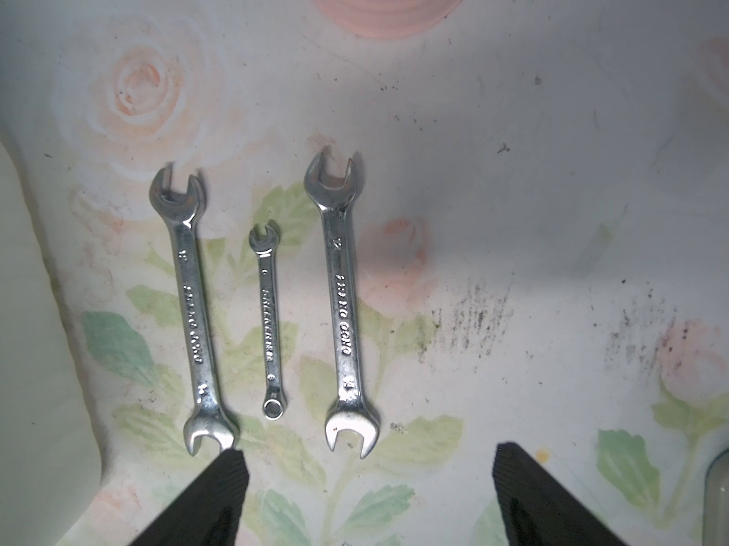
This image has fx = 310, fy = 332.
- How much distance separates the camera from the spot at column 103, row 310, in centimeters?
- The depth is 17 cm.
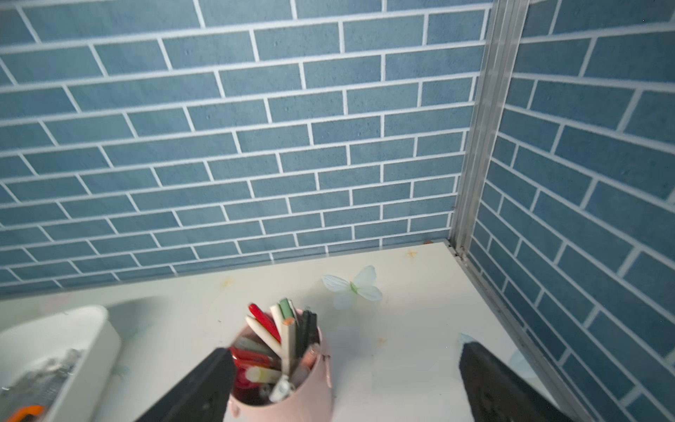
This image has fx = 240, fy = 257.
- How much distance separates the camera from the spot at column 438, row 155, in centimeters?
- The depth is 45 cm.
